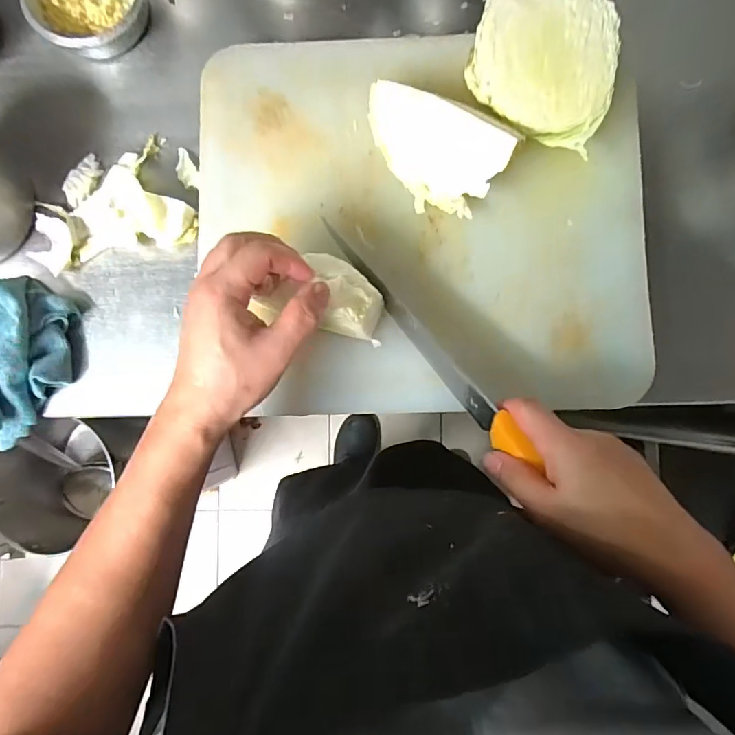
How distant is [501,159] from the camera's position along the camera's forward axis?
14.44 inches

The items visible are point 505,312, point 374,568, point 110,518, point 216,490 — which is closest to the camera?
point 374,568

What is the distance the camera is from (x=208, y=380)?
0.304 m

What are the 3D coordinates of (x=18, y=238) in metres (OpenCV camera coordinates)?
(-0.336, -0.124, 0.460)

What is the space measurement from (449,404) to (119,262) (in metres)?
0.347

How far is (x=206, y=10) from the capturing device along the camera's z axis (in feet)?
1.595

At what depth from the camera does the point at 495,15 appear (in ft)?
1.200

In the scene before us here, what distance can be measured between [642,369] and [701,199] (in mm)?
241

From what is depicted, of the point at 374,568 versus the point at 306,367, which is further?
the point at 306,367

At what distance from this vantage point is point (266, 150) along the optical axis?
434 millimetres

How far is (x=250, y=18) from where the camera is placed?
1.584 feet

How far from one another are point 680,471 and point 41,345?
33.74 inches

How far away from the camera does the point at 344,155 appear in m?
0.431

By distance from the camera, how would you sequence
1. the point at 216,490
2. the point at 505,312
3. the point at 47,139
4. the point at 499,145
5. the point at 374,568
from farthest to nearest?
1. the point at 216,490
2. the point at 47,139
3. the point at 505,312
4. the point at 499,145
5. the point at 374,568

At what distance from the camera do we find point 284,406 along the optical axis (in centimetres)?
41.8

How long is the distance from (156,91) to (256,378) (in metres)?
0.363

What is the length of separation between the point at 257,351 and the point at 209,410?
48 millimetres

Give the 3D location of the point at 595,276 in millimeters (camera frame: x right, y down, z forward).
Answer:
(198, -79, 408)

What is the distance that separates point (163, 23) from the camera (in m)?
0.484

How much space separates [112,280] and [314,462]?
942 millimetres

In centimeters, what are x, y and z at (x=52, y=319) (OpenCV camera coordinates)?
(-28.9, -4.4, 43.9)

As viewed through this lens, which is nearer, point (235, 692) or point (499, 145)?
point (235, 692)

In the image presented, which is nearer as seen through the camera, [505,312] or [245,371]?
[245,371]
